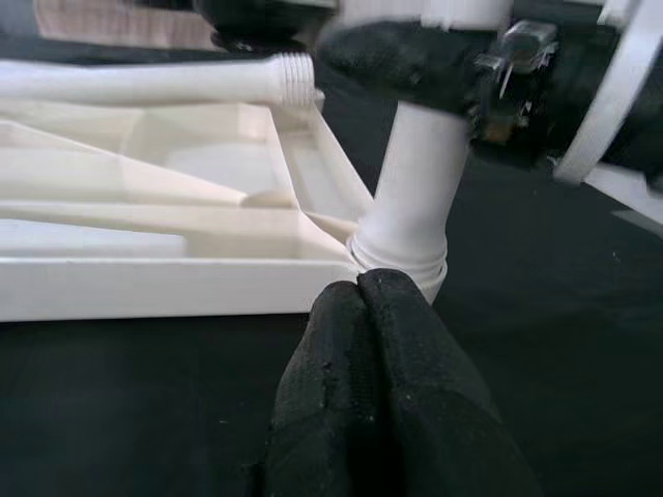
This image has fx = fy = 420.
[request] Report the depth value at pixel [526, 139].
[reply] The estimated depth of pixel [526, 139] from the camera is 138 mm.
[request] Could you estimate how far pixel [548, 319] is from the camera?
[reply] Along the camera's viewing axis, pixel [548, 319] is 247 mm out.
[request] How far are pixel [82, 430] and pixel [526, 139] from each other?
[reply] The direct distance between pixel [82, 430] and pixel [526, 139] works out to 189 mm.
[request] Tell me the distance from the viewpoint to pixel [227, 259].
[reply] Judging by eye, pixel [227, 259] is 189 mm from the camera.
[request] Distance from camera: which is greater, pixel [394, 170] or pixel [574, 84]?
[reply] Of pixel [394, 170] and pixel [574, 84], the more remote from the camera is pixel [394, 170].
